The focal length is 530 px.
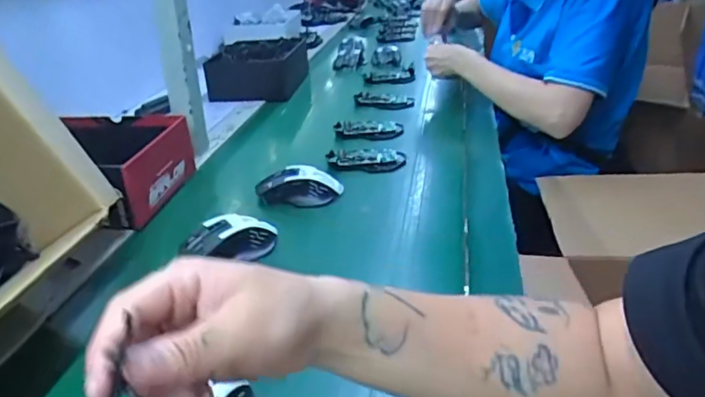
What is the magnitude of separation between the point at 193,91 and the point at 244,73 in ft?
1.06

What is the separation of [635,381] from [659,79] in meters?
1.41

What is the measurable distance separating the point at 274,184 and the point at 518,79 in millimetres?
463

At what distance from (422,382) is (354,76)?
97.2cm

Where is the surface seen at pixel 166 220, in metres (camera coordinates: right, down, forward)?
(-0.359, 0.043, 0.995)

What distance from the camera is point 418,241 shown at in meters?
0.67

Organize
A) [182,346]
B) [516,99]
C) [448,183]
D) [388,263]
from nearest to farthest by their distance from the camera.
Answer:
[182,346], [388,263], [448,183], [516,99]

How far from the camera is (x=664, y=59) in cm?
148.8

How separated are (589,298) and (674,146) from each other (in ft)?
2.13

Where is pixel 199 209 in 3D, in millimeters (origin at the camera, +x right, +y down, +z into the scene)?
(-298, 22, 1006)

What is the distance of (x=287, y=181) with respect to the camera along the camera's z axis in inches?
27.16

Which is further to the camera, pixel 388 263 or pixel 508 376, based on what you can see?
pixel 388 263

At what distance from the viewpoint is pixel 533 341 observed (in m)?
0.34

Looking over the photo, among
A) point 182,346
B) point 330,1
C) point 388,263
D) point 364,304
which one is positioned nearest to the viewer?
point 182,346

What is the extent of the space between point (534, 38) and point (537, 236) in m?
0.38

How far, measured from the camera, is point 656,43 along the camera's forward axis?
1.42 metres

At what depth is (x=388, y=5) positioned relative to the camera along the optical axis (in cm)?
206.3

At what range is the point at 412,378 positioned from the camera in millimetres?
323

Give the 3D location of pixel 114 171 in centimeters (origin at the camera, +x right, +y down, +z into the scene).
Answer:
(-28.7, -3.2, 61.4)

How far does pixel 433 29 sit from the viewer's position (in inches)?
41.57

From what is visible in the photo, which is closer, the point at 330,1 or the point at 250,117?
the point at 250,117

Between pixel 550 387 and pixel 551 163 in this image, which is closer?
pixel 550 387

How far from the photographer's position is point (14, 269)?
47.1 cm
